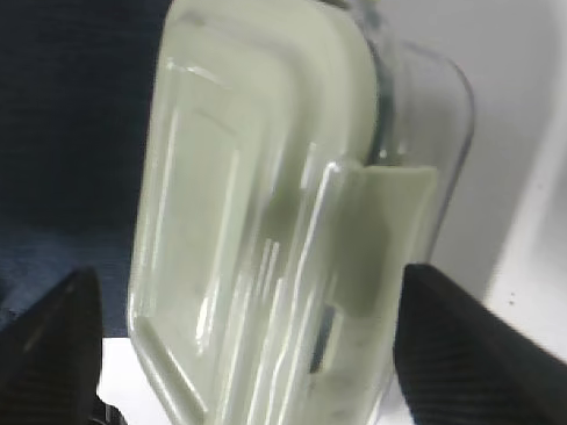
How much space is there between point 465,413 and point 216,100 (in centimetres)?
9.9

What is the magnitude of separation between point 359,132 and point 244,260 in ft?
0.15

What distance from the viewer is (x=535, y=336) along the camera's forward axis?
0.15 meters

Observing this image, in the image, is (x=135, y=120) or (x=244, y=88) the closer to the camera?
(x=244, y=88)

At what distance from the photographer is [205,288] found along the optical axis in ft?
0.55

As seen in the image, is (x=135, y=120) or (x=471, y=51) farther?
(x=135, y=120)

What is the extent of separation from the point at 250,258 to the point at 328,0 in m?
0.06

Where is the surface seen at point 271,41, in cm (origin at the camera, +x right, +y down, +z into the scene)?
(-0.3, -4.1, 13.4)

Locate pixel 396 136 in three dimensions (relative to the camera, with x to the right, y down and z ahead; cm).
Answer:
(2.5, -1.7, 12.7)

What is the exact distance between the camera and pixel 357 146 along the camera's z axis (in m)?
0.12

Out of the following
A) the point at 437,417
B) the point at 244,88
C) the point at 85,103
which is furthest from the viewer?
the point at 85,103

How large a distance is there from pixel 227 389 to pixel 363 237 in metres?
0.06

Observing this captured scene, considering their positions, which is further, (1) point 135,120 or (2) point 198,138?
(1) point 135,120

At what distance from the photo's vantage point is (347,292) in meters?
0.14

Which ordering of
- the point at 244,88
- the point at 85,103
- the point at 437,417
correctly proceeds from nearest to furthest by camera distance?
the point at 437,417 → the point at 244,88 → the point at 85,103

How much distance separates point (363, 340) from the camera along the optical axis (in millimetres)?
146

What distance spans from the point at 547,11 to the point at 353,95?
62 millimetres

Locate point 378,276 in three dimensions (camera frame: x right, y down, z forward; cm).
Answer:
(2.3, 1.5, 13.9)

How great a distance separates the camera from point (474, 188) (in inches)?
6.46

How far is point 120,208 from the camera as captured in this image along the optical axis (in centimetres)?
26.6

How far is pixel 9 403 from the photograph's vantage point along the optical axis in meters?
0.08

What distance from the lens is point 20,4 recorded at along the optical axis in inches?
8.39
